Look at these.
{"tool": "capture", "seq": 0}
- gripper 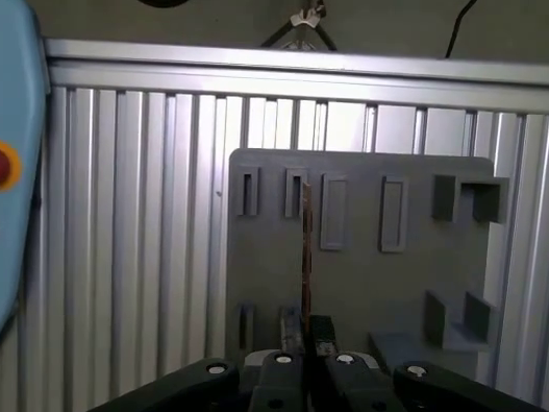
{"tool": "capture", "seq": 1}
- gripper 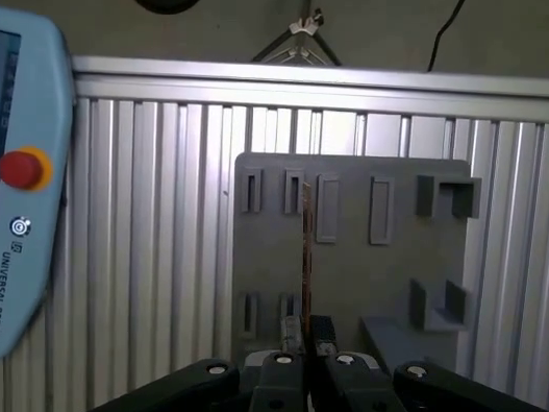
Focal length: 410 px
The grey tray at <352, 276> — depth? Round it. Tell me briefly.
It's roughly 0.37 meters from the lens.
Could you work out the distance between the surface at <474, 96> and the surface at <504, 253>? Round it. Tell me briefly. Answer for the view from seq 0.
roughly 0.13 meters
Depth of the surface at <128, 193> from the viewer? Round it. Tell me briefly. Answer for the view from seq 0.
0.33 meters.
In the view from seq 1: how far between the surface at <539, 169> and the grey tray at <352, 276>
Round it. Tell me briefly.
~0.19 meters
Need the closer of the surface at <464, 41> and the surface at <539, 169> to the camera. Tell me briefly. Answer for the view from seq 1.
It looks like the surface at <539, 169> is nearer.
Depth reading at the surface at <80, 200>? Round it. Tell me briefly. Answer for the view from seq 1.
Maybe 0.37 meters.
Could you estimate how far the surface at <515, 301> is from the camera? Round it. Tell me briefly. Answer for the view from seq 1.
About 0.38 meters.
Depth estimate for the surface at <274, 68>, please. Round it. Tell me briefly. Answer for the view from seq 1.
Somewhere near 0.36 meters.
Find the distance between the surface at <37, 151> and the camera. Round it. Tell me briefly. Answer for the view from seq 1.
About 0.33 meters.
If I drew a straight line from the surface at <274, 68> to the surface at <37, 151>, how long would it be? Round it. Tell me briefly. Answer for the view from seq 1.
Around 0.21 meters, point to point.
